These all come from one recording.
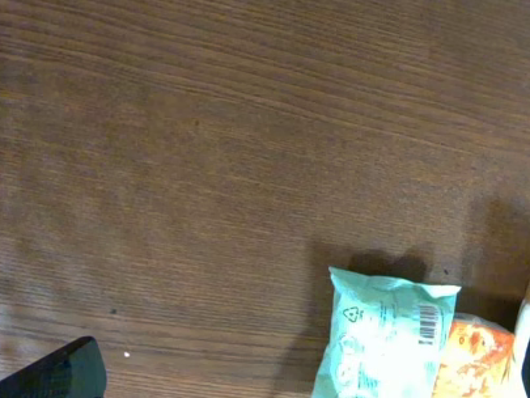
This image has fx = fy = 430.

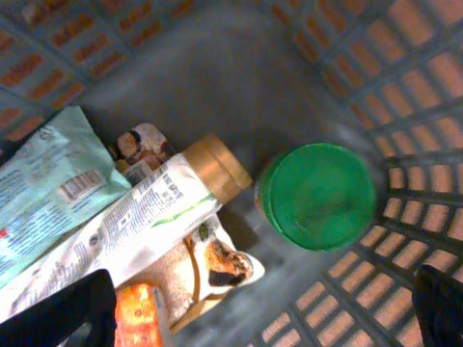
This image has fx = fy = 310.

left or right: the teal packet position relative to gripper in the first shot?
right

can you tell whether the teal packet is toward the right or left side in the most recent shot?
left

